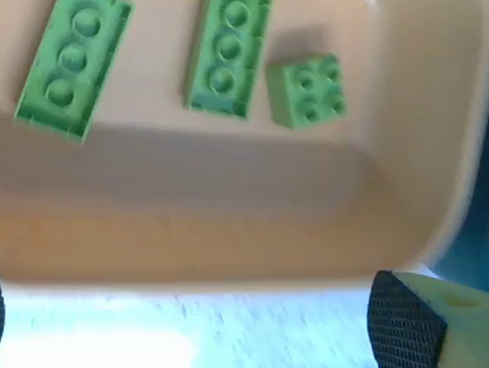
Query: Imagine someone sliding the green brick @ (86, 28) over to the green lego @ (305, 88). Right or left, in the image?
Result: right
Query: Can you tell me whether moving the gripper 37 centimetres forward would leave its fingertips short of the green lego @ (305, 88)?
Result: no
